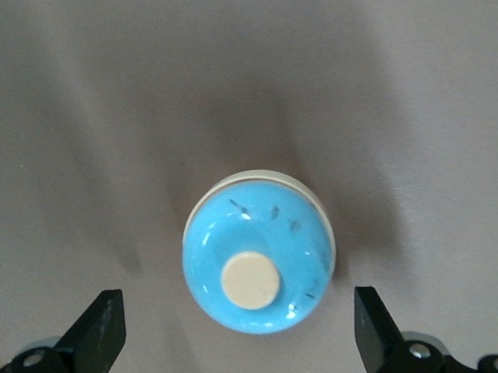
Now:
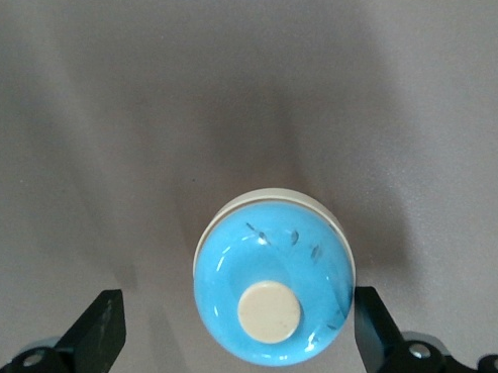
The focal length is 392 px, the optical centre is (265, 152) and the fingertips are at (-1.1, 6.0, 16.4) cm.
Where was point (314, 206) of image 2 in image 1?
[297, 186]
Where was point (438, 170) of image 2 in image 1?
[431, 163]
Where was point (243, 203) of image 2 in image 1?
[229, 183]
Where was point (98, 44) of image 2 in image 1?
[98, 38]
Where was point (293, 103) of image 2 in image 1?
[289, 99]
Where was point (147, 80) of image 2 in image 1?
[148, 73]
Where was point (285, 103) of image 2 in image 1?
[281, 99]
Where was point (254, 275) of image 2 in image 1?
[237, 247]
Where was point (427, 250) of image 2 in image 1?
[419, 238]
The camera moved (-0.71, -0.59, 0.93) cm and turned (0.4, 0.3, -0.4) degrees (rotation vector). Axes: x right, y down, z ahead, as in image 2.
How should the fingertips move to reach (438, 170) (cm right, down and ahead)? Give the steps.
Same point in image 1: (431, 163)
Lens distortion: small
Corrected for the turn = (431, 163) rotated by (-0.4, -0.3, 0.4) degrees = (429, 167)
Parallax in x = 429 - 438 = -9 px, too small to triangulate
Estimated depth ~ 15.3 cm
Right of the camera = (x - centre x) * depth / focal length = (438 - 265) * 15.3 / 392 = 6.8 cm
Down from the camera = (y - centre y) * depth / focal length = (170 - 152) * 15.3 / 392 = 0.7 cm
From the fingertips = (right, down, depth) - fingertips = (6.8, 0.7, 15.3) - (-1.1, 6.0, 16.4) = (7.9, -5.3, -1.1) cm
Would the fingertips close on that exact spot? no
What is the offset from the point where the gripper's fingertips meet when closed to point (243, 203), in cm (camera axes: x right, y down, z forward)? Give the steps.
Same point in image 1: (229, 183)
Lens distortion: small
Corrected for the turn = (229, 183) rotated by (-0.4, -0.3, 0.4) degrees = (227, 186)
Parallax in y = 186 - 203 = -17 px
Pixels from centre = 186 - 152 = 34 px
Depth = (focal length * move down - pixels from centre * move ahead) / parallax = (392 * (-0.59) - 34 * 0.93) / (-17) = (-231.28 - 31.62) / (-17) = -262.9 / (-17) = 15.5 cm
Right of the camera = (x - centre x) * depth / focal length = (243 - 265) * 15.5 / 392 = -0.9 cm
Down from the camera = (y - centre y) * depth / focal length = (203 - 152) * 15.5 / 392 = 2.0 cm
From the fingertips = (right, down, depth) - fingertips = (-0.9, 2.0, 15.5) - (-1.1, 6.0, 16.4) = (0.2, -4.0, -0.9) cm
Would the fingertips close on that exact spot? no
